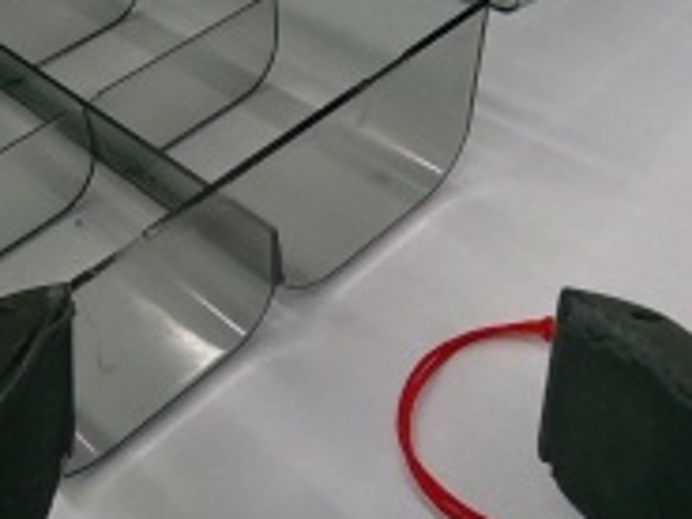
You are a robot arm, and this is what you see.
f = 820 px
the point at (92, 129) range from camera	183 millimetres
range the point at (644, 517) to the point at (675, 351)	16 millimetres
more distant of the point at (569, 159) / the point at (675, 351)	the point at (569, 159)
